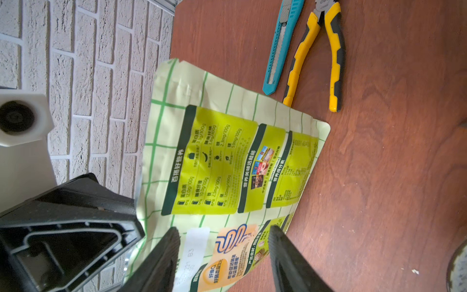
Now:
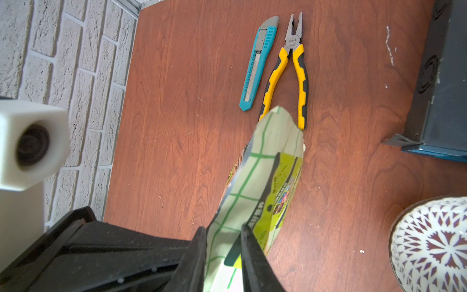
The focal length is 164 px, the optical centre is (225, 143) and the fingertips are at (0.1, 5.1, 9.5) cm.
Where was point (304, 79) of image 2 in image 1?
[339, 48]
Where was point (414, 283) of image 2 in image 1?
out of view
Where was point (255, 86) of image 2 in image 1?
[280, 66]
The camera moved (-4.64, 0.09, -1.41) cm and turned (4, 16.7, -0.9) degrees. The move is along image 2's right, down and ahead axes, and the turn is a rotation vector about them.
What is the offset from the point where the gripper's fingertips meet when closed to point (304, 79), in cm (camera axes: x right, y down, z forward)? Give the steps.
Same point in image 1: (339, 48)
Lens distortion: small
With the camera's turn undone = (339, 48) rotated by (-4, -16.7, 0.9) degrees = (277, 75)
Parallax in x = 277 − 304 = -27 px
Pixels from centre = 277 − 225 = 52 px
Depth = (focal length × move right − pixels from centre × move ahead) / parallax = (164 × (-4.64) − 52 × (-1.41)) / (-27) = (-760.96 − (-73.32)) / (-27) = -687.64 / (-27) = 25.5 cm
Right of the camera ≈ 12.4 cm
Down from the camera ≈ -9.2 cm
Offset = (right, down, depth) − fingertips = (12.4, -9.2, 25.5) − (0.1, 5.1, 9.5) = (12.3, -14.3, 16.0) cm
Between the fingers? no
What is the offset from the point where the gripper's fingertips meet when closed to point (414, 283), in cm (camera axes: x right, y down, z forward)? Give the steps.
Same point in image 1: out of view, so can't triangulate
Estimated depth ≈ 14.6 cm
Right of the camera ≈ 16.9 cm
Down from the camera ≈ 11.6 cm
Offset = (right, down, depth) − fingertips = (16.9, 11.6, 14.6) − (0.1, 5.1, 9.5) = (16.8, 6.5, 5.1) cm
Between the fingers? no
